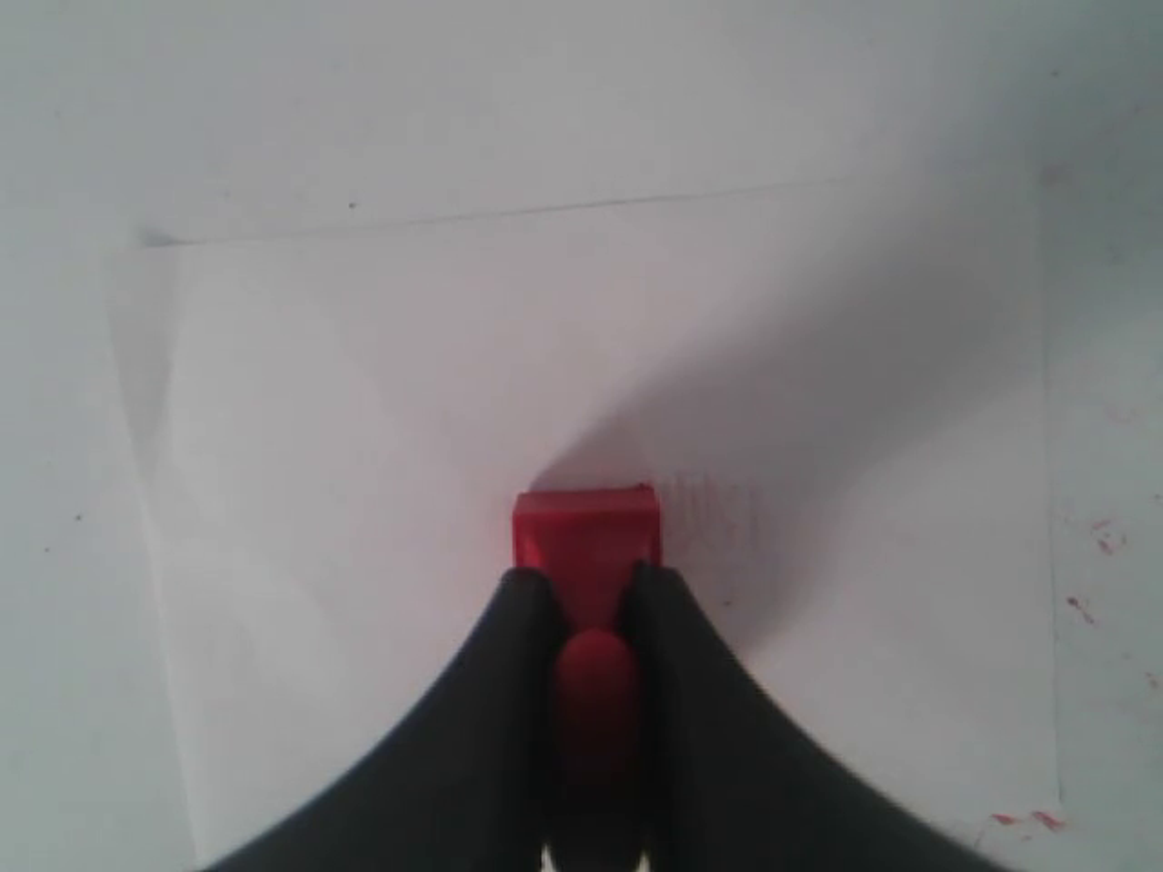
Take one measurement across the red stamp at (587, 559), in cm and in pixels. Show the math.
True span ≈ 2.0 cm
Edges: (515, 564), (660, 555)
Span in the image = √((660 - 515)² + (564 - 555)²) = 145 px
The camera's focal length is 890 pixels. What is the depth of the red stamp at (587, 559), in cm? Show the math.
Distance = focal length × true span / span in the image = 890 × 2.0 / 145 = 12.3 cm
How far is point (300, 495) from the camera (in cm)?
12.7
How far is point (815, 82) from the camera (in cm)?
12.0
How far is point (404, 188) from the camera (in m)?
0.122
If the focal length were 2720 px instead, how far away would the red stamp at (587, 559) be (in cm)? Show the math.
Distance = focal length × true span / span in the image = 2720 × 2.0 / 145 = 37.5 cm
